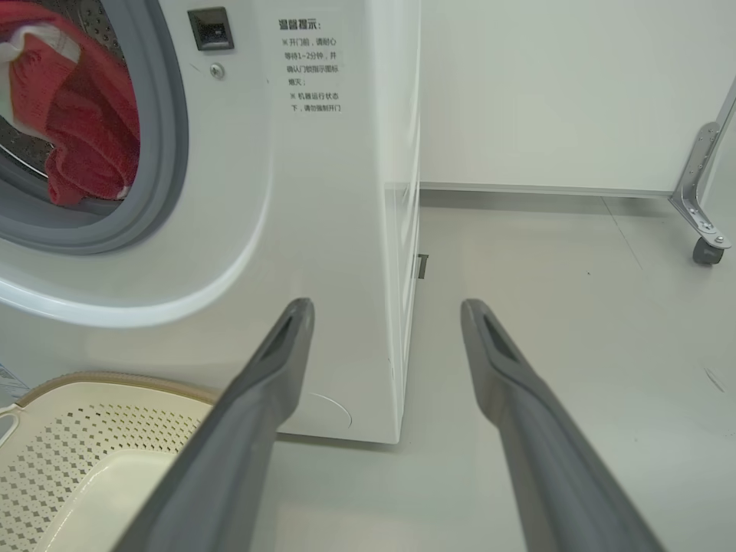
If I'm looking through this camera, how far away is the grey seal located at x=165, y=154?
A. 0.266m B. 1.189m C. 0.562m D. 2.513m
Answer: A. 0.266m
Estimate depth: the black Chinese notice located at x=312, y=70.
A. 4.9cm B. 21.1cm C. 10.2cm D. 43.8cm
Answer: B. 21.1cm
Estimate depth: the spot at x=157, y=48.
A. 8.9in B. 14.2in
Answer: A. 8.9in
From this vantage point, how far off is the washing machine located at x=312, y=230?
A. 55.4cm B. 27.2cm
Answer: B. 27.2cm
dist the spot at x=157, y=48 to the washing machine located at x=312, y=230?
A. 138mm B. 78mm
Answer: A. 138mm
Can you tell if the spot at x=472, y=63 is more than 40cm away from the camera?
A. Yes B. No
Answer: A. Yes
